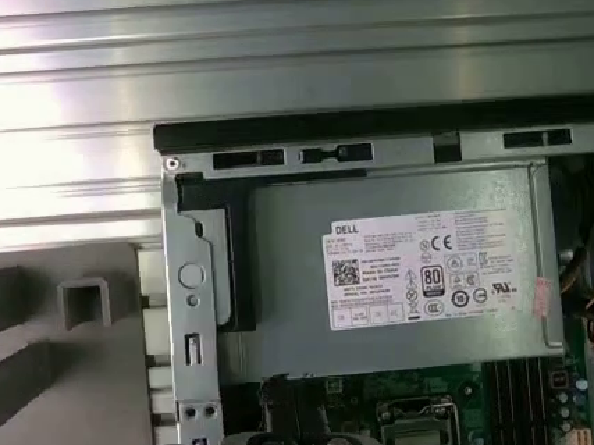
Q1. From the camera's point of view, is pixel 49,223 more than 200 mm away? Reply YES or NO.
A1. YES

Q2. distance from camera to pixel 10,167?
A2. Close to 360 mm.

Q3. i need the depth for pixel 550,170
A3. I'd say 242 mm.

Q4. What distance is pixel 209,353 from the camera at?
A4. Estimated at 201 mm.

